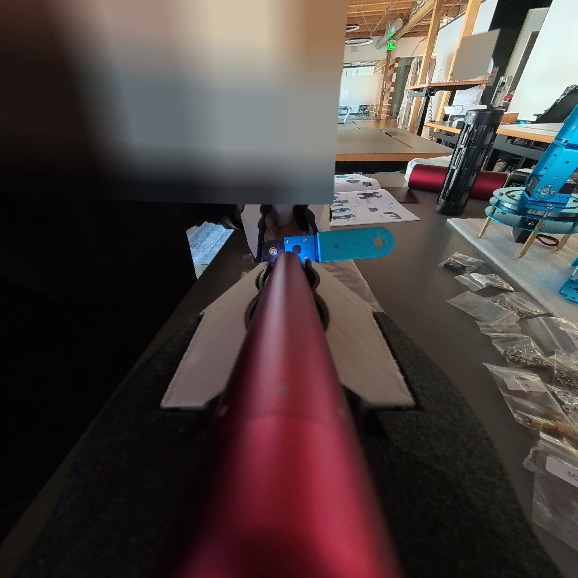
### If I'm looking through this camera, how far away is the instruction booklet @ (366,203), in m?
Somewhere near 0.581 metres.

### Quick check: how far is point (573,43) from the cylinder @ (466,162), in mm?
Around 6790 millimetres, point to point.

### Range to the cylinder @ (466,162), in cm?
45.9 centimetres or so.

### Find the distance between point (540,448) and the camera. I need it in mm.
Its depth is about 170 millimetres.

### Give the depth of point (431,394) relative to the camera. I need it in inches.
Roughly 2.6 inches from the viewpoint.

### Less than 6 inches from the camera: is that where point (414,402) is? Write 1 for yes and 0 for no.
1

